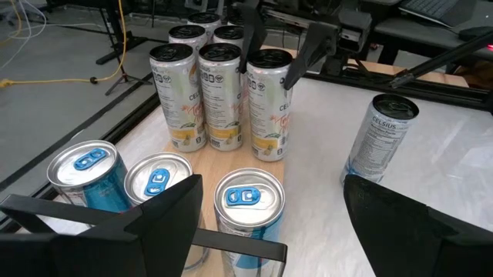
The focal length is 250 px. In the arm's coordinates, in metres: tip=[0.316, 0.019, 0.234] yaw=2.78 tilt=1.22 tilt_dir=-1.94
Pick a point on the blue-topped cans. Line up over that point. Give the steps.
Blue-topped cans: pixel (158, 181)
Where the gripper would land: (262, 250)
Error right in the image ≈ -0.076 m
Error up in the image ≈ 0.052 m
Image right, in the arm's axes = (cos(yaw), sin(yaw)) = (cos(2.78), sin(2.78)) = (-0.935, 0.354)
Image up, in the arm's axes = (-sin(yaw), cos(yaw)) = (-0.354, -0.935)
Move = error right · image right + error up · image up = -0.076 · (-0.935, 0.354) + 0.052 · (-0.354, -0.935) = (0.053, -0.076) m
Goal = tip + move = (0.316, 0.019) + (0.053, -0.076) = (0.369, -0.057) m
Distance to move = √(0.053² + (-0.076)²) = 0.093 m
Lined up before the move (within 0.02 m)? 0.093 ≥ 0.02, so no
